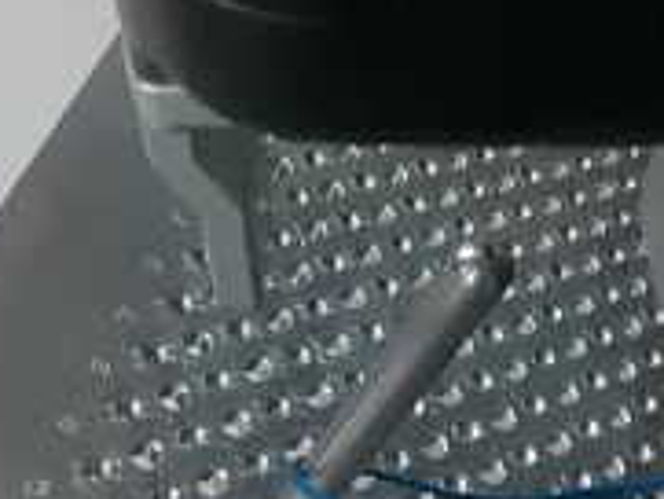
<question>Tell me how far into the scene the surface at [478, 409] sits, measured from the camera. In cm, please. Return JSON.</question>
<answer>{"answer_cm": 36.2}</answer>
<question>is the camera less than 20 cm away from the surface at [86, 409]
Return JSON.</question>
<answer>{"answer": false}</answer>
<question>What's the camera's distance to the surface at [464, 482]? In cm, please. Return JSON.</question>
<answer>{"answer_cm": 34.6}</answer>
